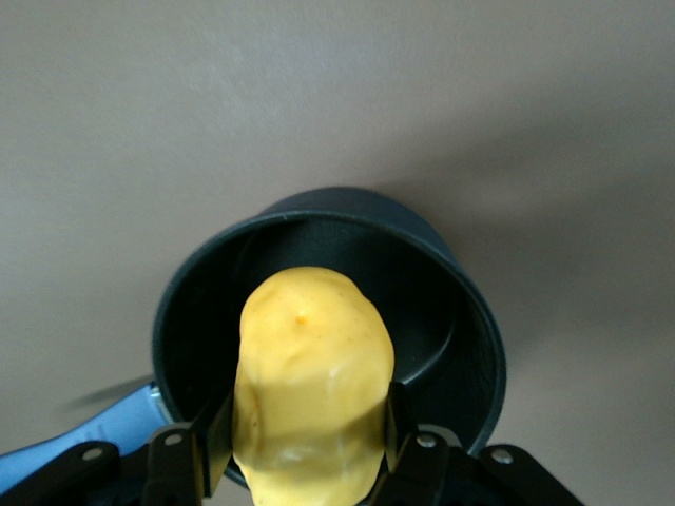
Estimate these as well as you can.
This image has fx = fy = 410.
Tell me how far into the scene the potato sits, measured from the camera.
13.2cm.
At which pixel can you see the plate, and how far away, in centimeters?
I can't spot any plate.
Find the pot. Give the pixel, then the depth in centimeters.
column 443, row 305, 26.6cm
